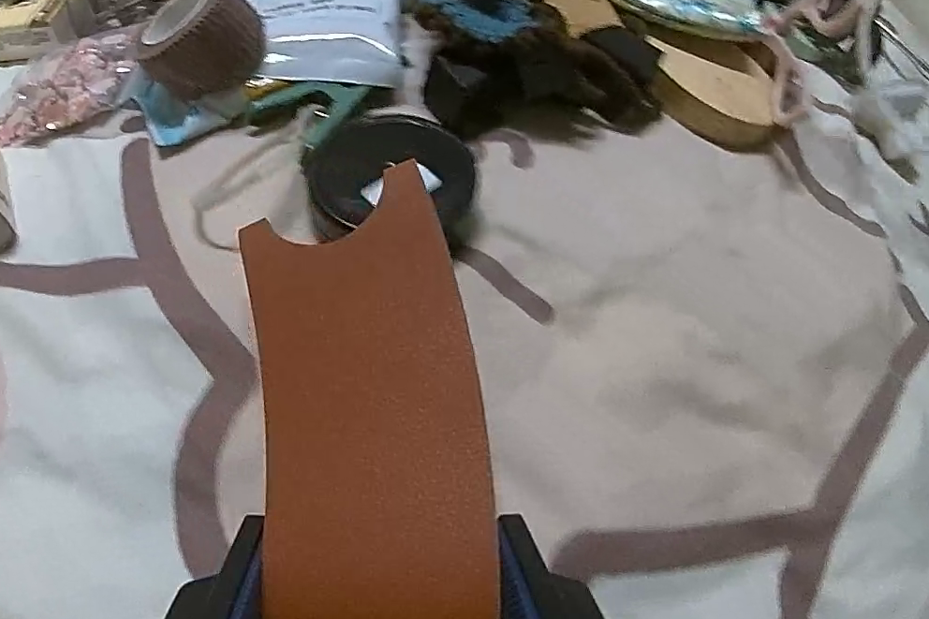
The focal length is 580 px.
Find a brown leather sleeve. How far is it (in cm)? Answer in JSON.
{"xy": [380, 528], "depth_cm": 9.7}
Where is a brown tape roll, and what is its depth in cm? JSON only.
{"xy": [203, 42], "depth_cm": 14.9}
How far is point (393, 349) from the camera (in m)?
0.109
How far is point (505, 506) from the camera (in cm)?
12.9
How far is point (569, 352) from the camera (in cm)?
14.4
